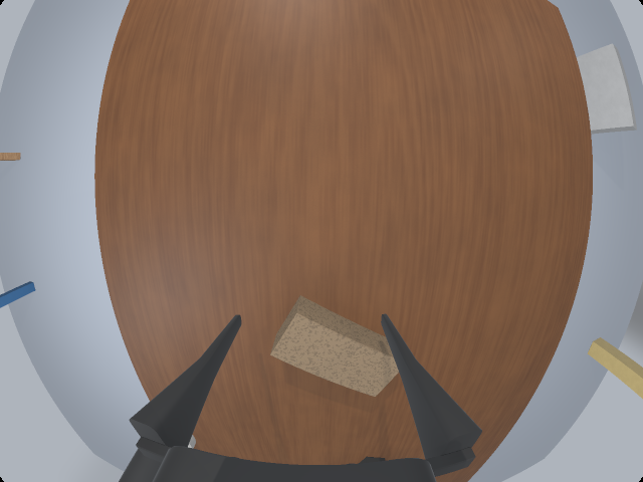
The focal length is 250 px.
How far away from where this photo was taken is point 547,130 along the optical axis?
166 mm

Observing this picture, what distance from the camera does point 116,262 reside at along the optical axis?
19.6cm

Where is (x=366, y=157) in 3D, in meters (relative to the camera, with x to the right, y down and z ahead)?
(0.034, -0.063, 0.178)

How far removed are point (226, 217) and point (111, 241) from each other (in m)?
0.143

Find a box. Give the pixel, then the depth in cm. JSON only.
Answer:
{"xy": [335, 348], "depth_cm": 17.4}

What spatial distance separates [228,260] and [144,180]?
4.36 inches

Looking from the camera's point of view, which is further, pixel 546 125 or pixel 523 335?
pixel 523 335

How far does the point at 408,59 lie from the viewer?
159 mm

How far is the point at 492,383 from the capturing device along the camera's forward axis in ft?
0.750

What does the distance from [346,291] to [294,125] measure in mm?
138

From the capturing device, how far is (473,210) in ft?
0.607

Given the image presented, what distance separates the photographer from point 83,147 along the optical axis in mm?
1008

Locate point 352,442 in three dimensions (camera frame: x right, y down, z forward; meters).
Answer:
(0.040, 0.260, 0.245)

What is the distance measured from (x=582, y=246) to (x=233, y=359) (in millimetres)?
437

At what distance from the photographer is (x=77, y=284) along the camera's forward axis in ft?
3.955

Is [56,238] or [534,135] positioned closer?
[534,135]

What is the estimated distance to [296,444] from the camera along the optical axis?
0.807 ft

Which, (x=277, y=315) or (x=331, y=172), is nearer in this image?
(x=331, y=172)
